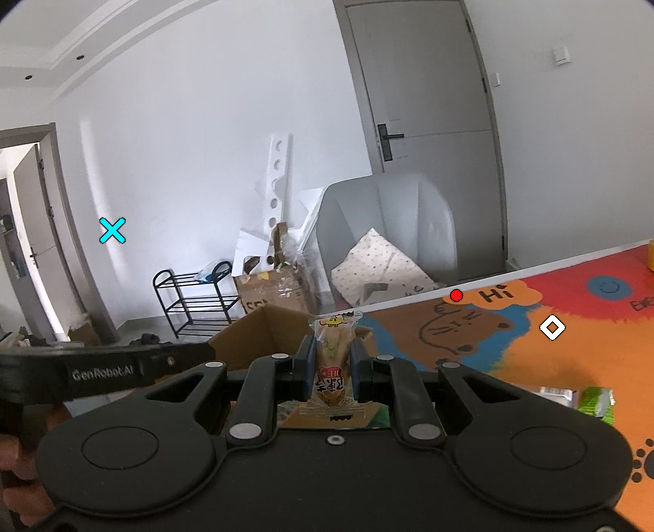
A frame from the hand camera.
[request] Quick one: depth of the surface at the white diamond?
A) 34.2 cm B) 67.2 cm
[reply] A
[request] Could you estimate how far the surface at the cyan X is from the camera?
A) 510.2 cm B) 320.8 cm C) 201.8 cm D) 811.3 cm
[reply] C
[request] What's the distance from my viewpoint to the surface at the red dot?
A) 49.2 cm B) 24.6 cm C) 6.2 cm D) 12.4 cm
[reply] A
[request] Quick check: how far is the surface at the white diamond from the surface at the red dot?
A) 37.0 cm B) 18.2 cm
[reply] B
